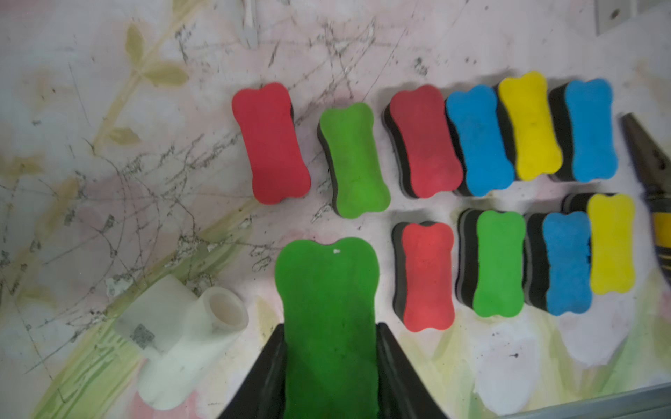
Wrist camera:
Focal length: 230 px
Between the green eraser located at (x=327, y=290) and the white pipe fitting located at (x=182, y=333), the distance is 0.104 m.
The white pipe fitting located at (x=182, y=333) is at a depth of 0.132 m.
Of the two, the spot at pixel (x=527, y=287) and the green eraser located at (x=327, y=290), the one nearest the camera is the green eraser located at (x=327, y=290).
The spot at pixel (x=79, y=276) sits 0.161 m from the camera.
